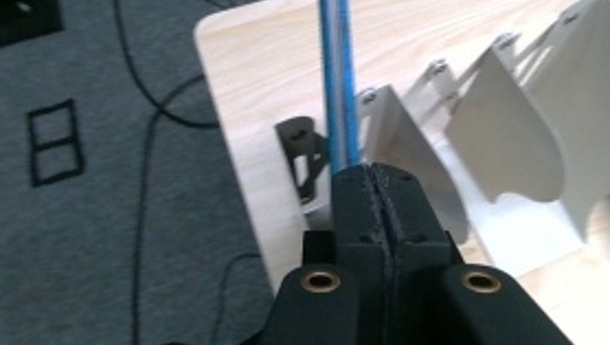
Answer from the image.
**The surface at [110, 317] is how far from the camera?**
101.3 cm

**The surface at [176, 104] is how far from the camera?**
118.7 cm

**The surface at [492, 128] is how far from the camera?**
33.8 cm

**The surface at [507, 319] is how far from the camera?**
6.2 cm

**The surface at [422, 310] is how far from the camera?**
8.0 cm

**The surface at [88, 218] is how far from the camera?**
109.1 cm

